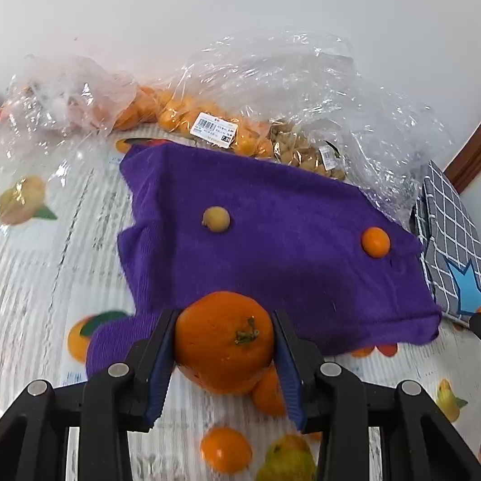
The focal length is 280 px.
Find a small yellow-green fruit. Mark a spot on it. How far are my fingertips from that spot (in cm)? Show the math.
Where the fingertips would meet: at (222, 318), depth ≈ 13.1 cm
Small yellow-green fruit: at (215, 219), depth ≈ 26.0 cm
Forward = object depth - fingertip depth = 26.0 - 13.1 = 12.9 cm
Right of the fingertips ≈ -0.7 cm
Down from the fingertips ≈ -5.9 cm
Total distance = sqrt(forward^2 + right^2 + down^2) = sqrt(12.9^2 + (-0.7)^2 + (-5.9)^2) = 14.2 cm
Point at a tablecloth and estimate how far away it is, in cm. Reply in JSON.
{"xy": [2, 295], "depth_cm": 17.2}
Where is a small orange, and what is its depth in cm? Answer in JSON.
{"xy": [375, 242], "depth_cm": 31.1}
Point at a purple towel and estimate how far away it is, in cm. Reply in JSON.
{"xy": [273, 249], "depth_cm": 28.2}
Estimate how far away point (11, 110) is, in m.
0.210
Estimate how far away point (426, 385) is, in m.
0.234
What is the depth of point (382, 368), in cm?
23.6
